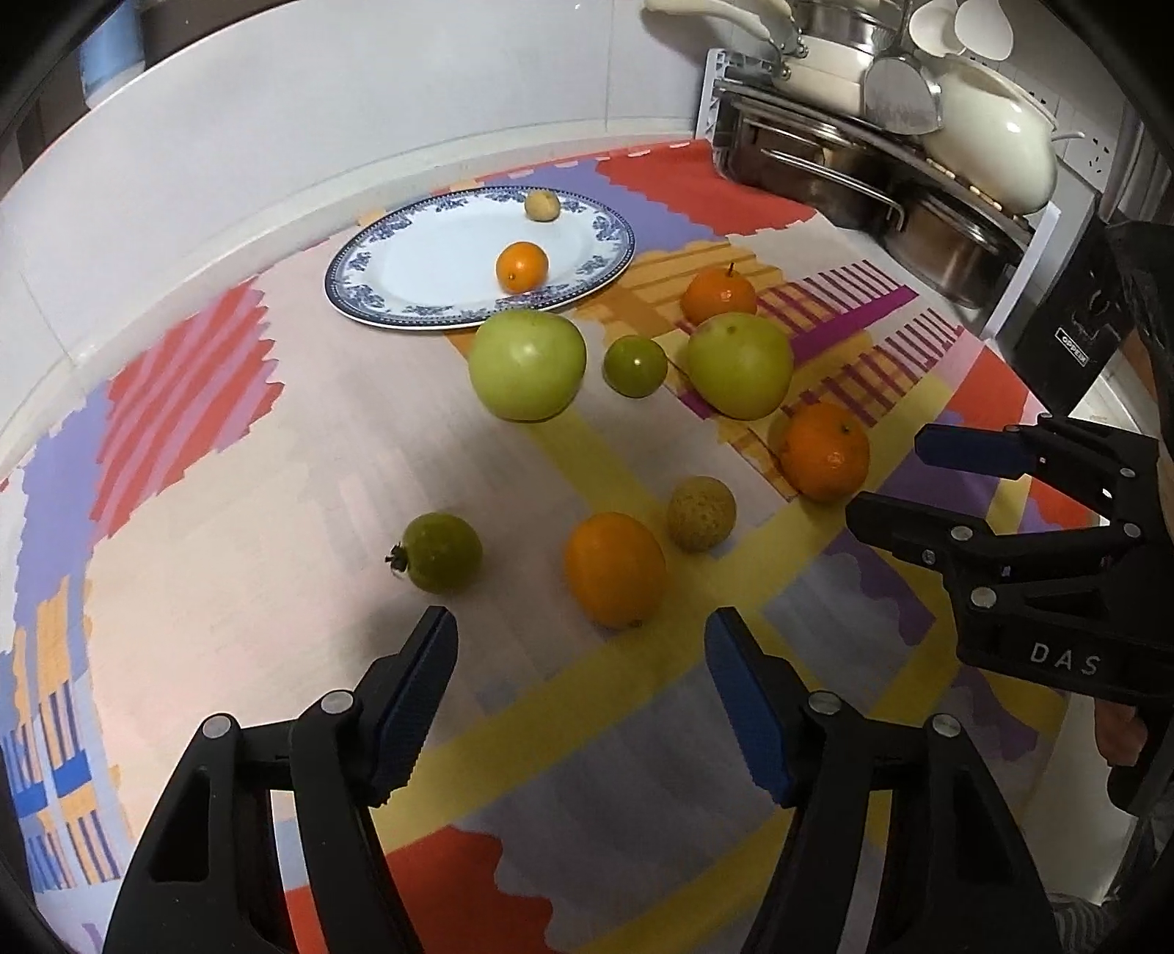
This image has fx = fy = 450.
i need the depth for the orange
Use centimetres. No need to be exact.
14 cm
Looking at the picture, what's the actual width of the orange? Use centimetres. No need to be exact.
3 cm
